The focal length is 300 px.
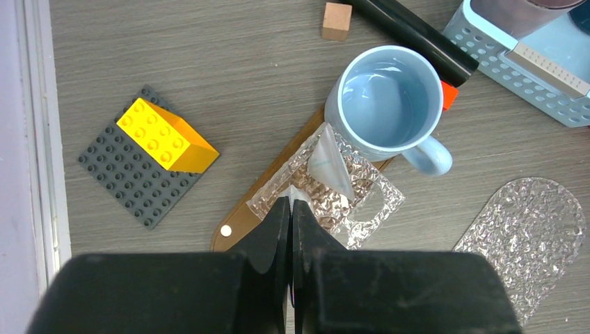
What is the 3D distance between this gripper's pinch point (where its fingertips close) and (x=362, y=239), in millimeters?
136

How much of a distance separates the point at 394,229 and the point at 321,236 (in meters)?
0.295

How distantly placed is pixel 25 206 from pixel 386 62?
1.644ft

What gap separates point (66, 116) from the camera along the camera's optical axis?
0.377 metres

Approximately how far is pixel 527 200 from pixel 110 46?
0.550m

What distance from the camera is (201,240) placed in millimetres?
367

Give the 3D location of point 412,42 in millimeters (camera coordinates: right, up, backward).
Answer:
(134, 143, -340)

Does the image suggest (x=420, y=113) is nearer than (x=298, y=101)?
Yes

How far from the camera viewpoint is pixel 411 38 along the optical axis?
13.31 inches

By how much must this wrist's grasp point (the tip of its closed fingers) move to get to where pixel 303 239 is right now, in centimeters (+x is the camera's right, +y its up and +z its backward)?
(0.6, -0.3, 5.8)

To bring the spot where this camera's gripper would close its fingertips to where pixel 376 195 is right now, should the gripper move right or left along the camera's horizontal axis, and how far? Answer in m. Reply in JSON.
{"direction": "right", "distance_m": 0.074}

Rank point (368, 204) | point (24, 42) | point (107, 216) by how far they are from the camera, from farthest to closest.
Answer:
point (24, 42) → point (107, 216) → point (368, 204)

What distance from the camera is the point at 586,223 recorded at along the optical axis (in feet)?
1.168

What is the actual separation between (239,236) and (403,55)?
0.817ft

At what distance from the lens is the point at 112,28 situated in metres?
0.380

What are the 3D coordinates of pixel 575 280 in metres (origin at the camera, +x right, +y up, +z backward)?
(0.333, -0.134, -0.355)

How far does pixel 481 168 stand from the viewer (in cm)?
36.1

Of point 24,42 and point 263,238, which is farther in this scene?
point 24,42

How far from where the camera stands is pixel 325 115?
0.328 m

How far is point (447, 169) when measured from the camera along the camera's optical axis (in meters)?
0.268

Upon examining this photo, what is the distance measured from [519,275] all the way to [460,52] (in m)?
0.272

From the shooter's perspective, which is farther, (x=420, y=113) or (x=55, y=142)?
(x=55, y=142)

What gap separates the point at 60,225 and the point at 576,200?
0.640m

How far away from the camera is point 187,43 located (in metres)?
0.376

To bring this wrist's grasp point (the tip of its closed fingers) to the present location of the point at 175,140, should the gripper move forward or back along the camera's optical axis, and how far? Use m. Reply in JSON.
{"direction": "forward", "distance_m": 0.114}

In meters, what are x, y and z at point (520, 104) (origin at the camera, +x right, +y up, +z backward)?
(0.275, 0.078, -0.362)

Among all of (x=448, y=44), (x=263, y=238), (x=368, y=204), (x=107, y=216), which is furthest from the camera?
(x=107, y=216)
